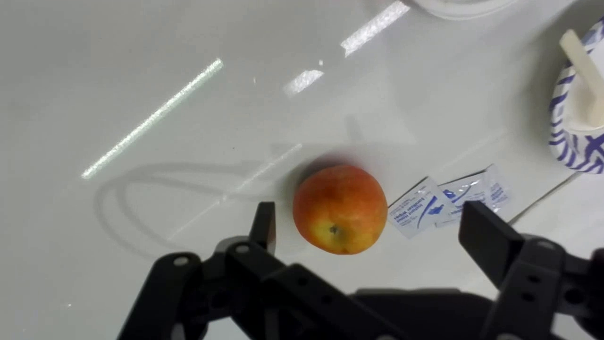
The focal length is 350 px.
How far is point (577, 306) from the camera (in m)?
0.114
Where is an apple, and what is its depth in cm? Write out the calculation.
Pixel: (339, 210)
Edge pixels: (292, 209), (387, 209)
Span in pixels = 387 − 292 = 95 px
Physical span ≈ 7.5 cm
Depth = focal length × physical span / span in pixels = 350 × 7.5 / 95 = 27.6 cm
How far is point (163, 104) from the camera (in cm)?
26.0
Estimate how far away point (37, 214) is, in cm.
29.2
